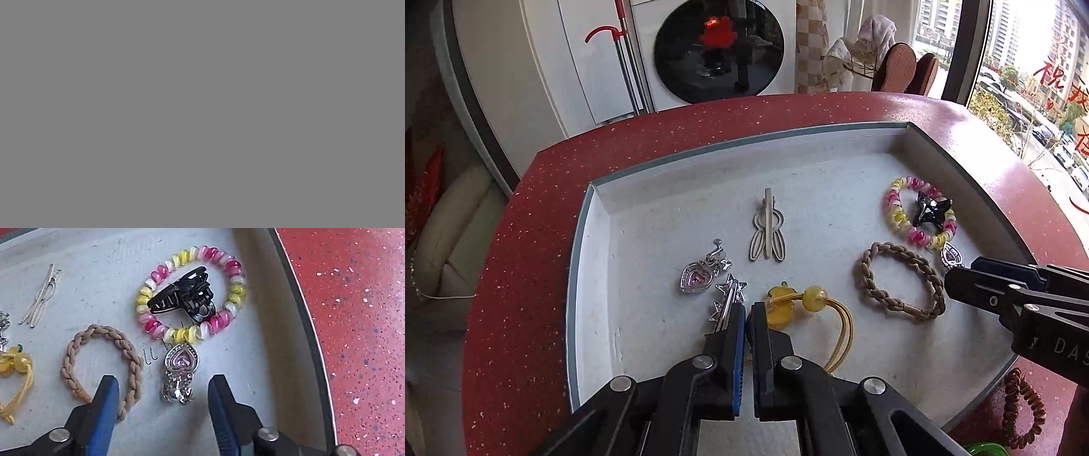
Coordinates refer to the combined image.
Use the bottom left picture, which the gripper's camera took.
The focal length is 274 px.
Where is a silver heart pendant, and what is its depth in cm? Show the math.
Location: (179, 371)
Opposite edges: (175, 401), (184, 344)
Size in pixels = sqrt((184 - 175)**2 + (401 - 344)**2) = 58 px
True size ~ 3.1 cm
Depth = focal length * true size / size in pixels = 274 * 3.1 / 58 = 14.6 cm
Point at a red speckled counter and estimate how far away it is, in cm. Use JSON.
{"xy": [369, 278], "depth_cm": 14.5}
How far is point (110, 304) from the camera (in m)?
0.184
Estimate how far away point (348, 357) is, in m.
0.126
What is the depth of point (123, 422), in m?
0.139
